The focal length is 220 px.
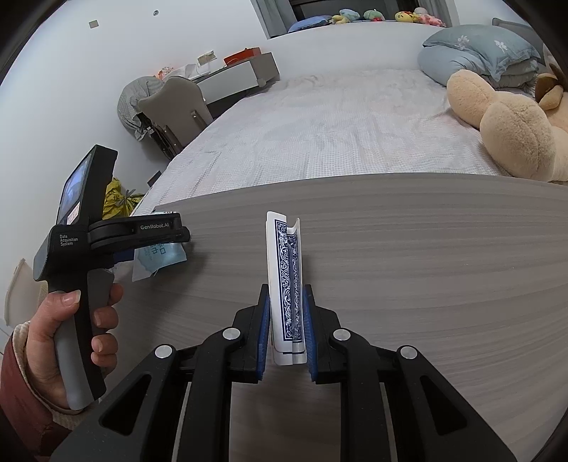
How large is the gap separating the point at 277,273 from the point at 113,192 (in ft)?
4.830

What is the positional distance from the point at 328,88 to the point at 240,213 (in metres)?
0.988

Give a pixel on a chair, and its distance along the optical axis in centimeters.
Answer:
(174,103), 94.7 centimeters

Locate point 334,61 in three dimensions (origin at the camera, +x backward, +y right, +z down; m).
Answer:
(-1.116, 0.351, -1.277)

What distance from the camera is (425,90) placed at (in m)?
0.637

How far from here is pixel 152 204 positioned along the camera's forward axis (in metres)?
0.572

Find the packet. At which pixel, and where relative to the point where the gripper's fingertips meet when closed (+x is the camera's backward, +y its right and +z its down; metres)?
(160, 256), offset (-0.071, -0.130, -0.022)

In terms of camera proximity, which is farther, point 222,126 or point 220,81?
point 220,81

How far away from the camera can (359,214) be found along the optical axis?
186mm

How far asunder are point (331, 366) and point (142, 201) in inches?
32.71

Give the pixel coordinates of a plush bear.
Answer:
(504, 132)

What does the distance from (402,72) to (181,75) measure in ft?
4.489

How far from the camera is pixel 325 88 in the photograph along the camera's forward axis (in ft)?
2.838

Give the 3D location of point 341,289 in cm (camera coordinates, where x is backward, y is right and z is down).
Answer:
(-14.9, 4.0, 3.3)

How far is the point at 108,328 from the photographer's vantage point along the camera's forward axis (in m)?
0.124

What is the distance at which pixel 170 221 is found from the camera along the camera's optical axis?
0.176 m

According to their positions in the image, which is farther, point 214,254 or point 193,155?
point 193,155

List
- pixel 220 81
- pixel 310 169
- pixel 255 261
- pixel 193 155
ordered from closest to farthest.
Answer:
pixel 255 261, pixel 310 169, pixel 193 155, pixel 220 81

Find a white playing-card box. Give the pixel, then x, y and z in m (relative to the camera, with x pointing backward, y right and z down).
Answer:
(288, 284), at (-0.121, 0.002, 0.024)

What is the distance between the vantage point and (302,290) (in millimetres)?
121

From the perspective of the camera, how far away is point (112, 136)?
3.477 feet
